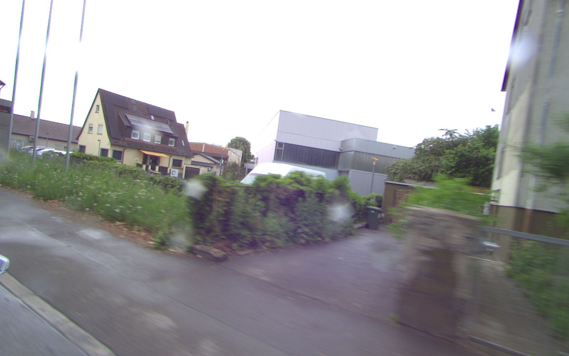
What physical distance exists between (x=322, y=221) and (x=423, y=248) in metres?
5.40

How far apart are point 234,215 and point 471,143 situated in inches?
1019

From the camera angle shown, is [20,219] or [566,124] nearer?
[566,124]

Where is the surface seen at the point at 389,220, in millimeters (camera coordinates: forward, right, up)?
(17242, 6173, -2403)

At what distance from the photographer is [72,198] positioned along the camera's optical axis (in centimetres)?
849

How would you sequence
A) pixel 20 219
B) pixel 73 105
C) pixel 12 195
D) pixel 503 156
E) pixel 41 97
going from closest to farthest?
pixel 20 219
pixel 12 195
pixel 73 105
pixel 41 97
pixel 503 156

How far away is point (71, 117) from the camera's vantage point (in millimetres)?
10900

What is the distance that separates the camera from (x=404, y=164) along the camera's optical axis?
25.4m

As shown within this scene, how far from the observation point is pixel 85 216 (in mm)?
6973

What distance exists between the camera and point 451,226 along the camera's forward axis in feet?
10.5

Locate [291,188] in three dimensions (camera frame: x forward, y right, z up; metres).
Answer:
(8.47, 0.21, -0.30)

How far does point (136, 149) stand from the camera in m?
41.5

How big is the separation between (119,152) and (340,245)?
3958 cm

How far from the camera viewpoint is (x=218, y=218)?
5.35 metres

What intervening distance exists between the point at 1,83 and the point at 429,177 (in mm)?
56193

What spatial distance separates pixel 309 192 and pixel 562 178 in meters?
5.16

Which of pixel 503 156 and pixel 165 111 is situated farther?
pixel 165 111

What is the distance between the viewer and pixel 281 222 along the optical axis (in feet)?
23.6

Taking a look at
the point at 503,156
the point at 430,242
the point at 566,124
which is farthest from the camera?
the point at 503,156

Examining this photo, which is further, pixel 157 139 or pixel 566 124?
pixel 157 139

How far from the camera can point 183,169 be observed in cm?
4682

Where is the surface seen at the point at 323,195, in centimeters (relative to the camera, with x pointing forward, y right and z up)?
(963, 129, -55)

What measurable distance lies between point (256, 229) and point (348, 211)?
20.4ft
